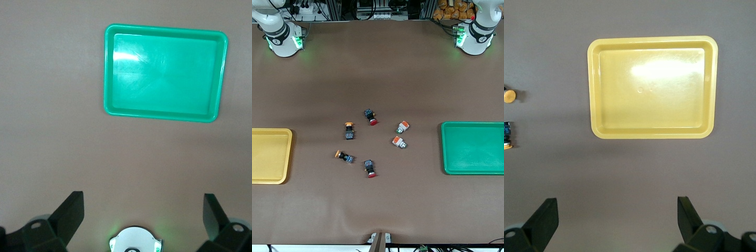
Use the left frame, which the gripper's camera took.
Quick one: is the green tray at (165, 73) under 50 cm wide?
Yes.
Depth to the green tray at (165, 73), please. (Unit: centimeters) No need to be exact.
The green tray at (165, 73) sits about 60 cm away.
